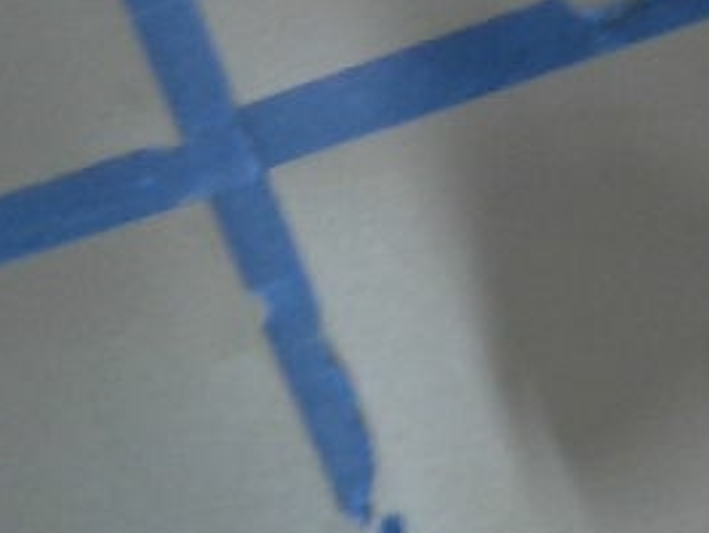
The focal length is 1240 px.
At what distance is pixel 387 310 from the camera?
0.608 feet

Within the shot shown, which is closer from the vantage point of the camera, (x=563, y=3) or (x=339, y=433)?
(x=563, y=3)

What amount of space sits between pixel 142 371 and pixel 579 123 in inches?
3.01

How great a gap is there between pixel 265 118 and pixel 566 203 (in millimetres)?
45

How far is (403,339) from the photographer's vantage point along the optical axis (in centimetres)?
18.6

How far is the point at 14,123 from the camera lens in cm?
18.5

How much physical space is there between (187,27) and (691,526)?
0.349ft

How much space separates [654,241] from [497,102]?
0.100 feet

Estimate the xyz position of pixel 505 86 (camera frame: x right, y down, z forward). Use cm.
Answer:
(2.1, -2.5, 17.4)

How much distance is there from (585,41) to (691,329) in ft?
0.148

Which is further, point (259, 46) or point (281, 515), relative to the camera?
point (281, 515)

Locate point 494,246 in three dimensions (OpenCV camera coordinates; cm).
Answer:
(2.1, -0.3, 18.0)

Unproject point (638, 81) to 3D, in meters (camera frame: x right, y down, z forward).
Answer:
(0.040, -0.026, 0.171)

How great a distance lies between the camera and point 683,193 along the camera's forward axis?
0.571 feet

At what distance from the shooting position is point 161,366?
7.58 inches

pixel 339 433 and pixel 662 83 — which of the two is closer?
pixel 662 83

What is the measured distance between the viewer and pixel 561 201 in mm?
177

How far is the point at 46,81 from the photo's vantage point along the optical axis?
182mm

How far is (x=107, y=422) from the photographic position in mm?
197

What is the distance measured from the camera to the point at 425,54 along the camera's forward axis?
17.4 cm
